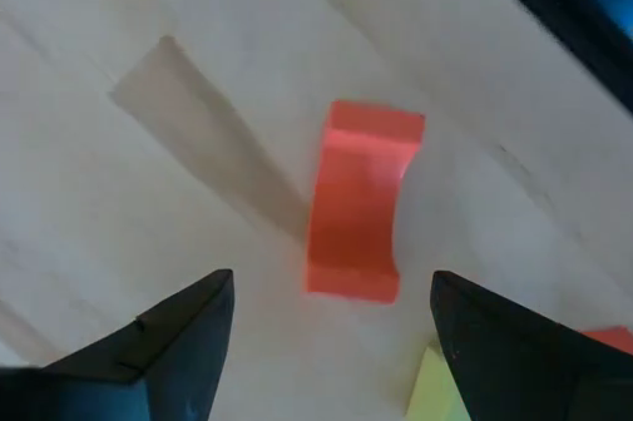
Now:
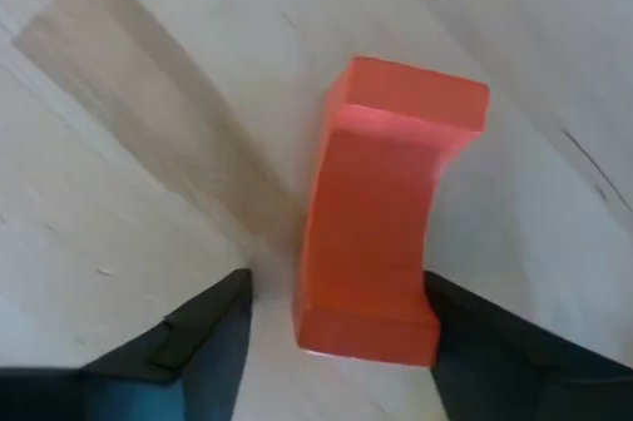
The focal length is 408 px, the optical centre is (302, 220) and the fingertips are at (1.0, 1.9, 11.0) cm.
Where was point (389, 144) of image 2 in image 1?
[361, 155]
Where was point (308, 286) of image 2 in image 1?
[310, 256]
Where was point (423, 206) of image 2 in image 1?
[390, 197]
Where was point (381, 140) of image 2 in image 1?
[359, 155]
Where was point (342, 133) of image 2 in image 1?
[333, 151]
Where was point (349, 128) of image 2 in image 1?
[337, 147]
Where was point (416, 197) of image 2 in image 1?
[385, 191]
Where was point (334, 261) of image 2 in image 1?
[328, 236]
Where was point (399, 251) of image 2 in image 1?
[374, 229]
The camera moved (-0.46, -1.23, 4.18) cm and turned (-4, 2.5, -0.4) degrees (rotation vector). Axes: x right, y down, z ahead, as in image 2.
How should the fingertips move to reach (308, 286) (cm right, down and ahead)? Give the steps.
In image 1: (310, 256)
Lens distortion: small
With the camera's turn undone = (310, 256) rotated by (4, -2.5, 0.4) degrees = (292, 227)
Shift in y = 227 - 286 = -59 px
Pixels from centre = 227 - 220 = 7 px
Depth = (focal length * move down - pixels from centre * move ahead) / shift = (408 * (-1.23) - 7 * 4.18) / (-59) = (-501.84 - 29.26) / (-59) = -531.1 / (-59) = 9.0 cm
Right of the camera = (x - centre x) * depth / focal length = (308 - 302) * 9.0 / 408 = 0.1 cm
Down from the camera = (y - centre y) * depth / focal length = (286 - 220) * 9.0 / 408 = 1.5 cm
Offset = (right, down, depth) - fingertips = (0.1, 1.5, 9.0) - (1.0, 1.9, 11.0) = (-0.9, -0.4, -2.0) cm
Is that point where the fingertips would close? maybe
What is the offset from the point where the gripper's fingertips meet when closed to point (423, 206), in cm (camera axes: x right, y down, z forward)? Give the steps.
In image 1: (390, 197)
Lens distortion: small
With the camera's turn undone = (390, 197) rotated by (4, -2.5, 0.4) degrees = (372, 169)
Shift in x = 372 - 423 = -51 px
Pixels from centre = 372 - 302 = 70 px
Depth = (focal length * move right - pixels from centre * move ahead) / shift = (408 * (-0.46) - 70 * 4.18) / (-51) = (-187.68 - 292.6) / (-51) = -480.28 / (-51) = 9.4 cm
Right of the camera = (x - centre x) * depth / focal length = (423 - 302) * 9.4 / 408 = 2.8 cm
Down from the camera = (y - centre y) * depth / focal length = (206 - 220) * 9.4 / 408 = -0.3 cm
Offset = (right, down, depth) - fingertips = (2.8, -0.3, 9.4) - (1.0, 1.9, 11.0) = (1.8, -2.2, -1.6) cm
Is that point where the fingertips would close? no
